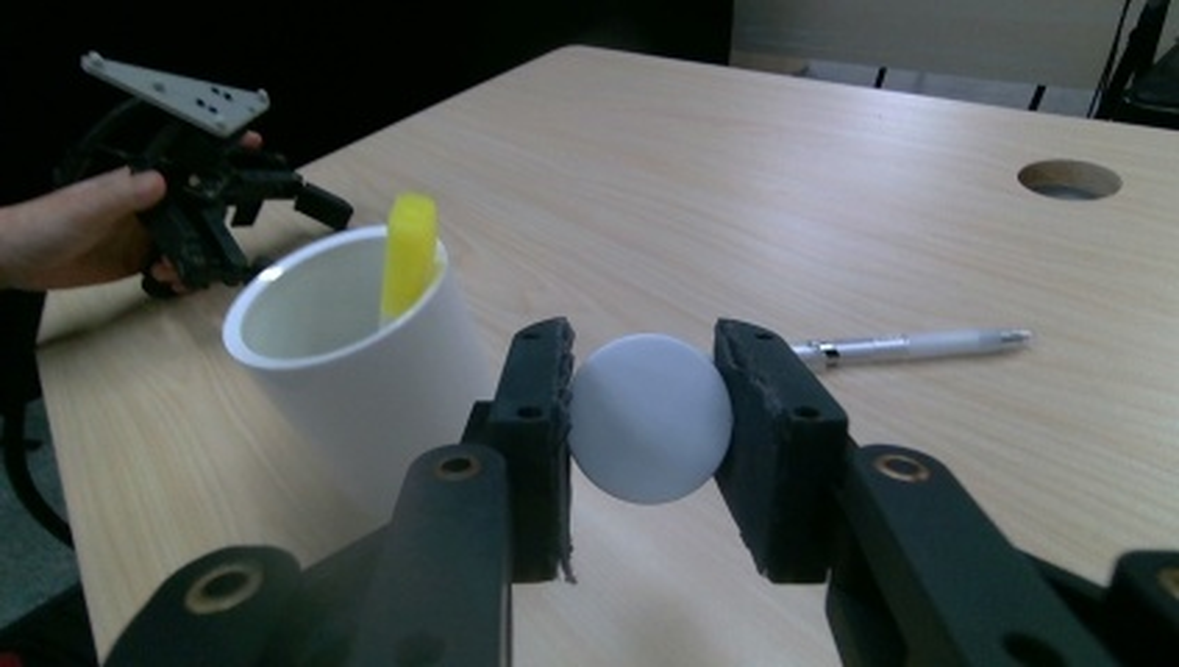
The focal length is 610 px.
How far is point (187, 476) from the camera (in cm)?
30.1
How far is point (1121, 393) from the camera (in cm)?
24.4
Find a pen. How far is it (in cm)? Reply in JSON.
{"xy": [832, 354], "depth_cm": 27.7}
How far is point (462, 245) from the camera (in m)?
0.423
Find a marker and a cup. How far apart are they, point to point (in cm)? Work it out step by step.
Marker: at (410, 229), depth ≈ 20.6 cm
Cup: at (373, 382), depth ≈ 20.7 cm
Offset across the image ≈ 5.4 cm
Depth offset = 20.7 - 20.6 = 0.1 cm
Distance = sqrt(offset across the image^2 + depth offset^2) = sqrt(5.4^2 + 0.1^2) = 5.4 cm
